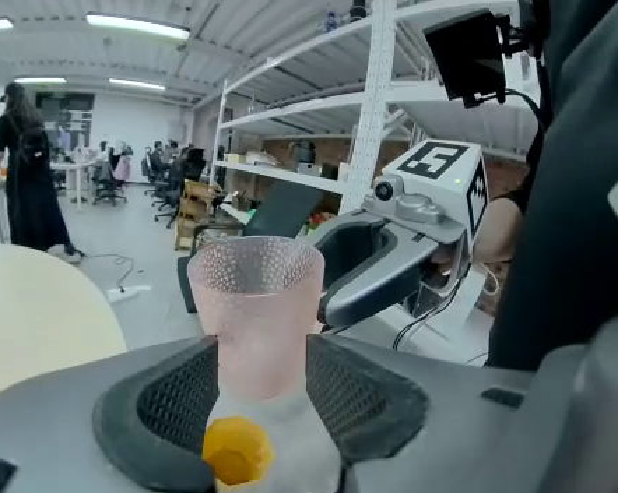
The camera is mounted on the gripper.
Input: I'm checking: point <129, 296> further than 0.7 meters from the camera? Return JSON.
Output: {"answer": true}
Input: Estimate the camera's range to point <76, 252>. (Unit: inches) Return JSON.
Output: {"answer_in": 49.0}
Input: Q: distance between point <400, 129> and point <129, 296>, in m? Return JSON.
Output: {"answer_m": 2.157}
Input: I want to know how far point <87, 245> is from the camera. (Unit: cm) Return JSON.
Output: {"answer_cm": 150.0}
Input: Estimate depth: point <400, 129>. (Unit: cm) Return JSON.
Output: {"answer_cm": 118.3}
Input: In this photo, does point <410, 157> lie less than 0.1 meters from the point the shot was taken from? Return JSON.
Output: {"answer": false}
